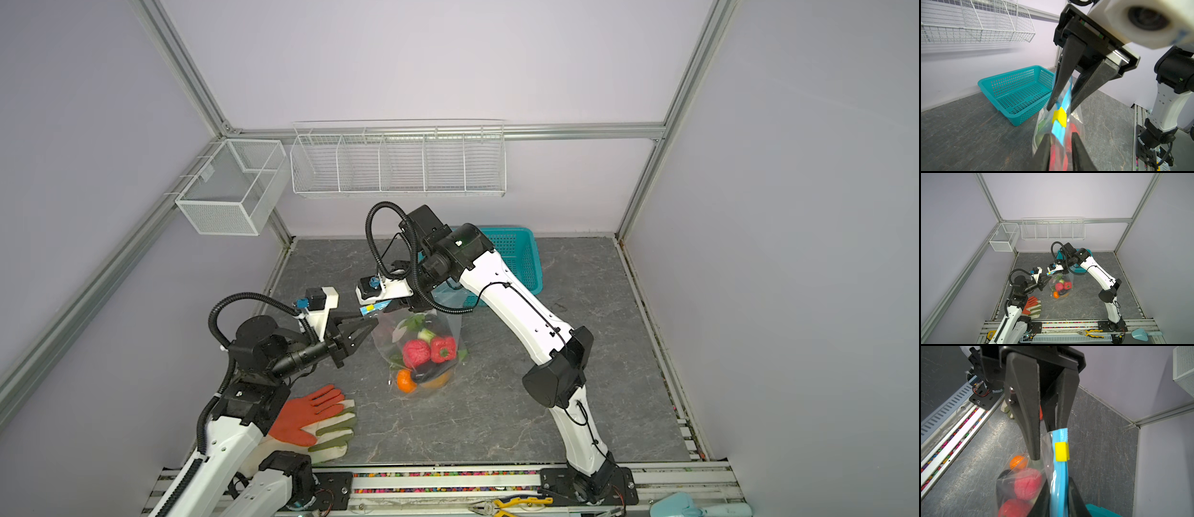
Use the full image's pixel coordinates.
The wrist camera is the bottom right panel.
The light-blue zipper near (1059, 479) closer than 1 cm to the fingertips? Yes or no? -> no
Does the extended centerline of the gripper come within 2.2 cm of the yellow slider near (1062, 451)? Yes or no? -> no
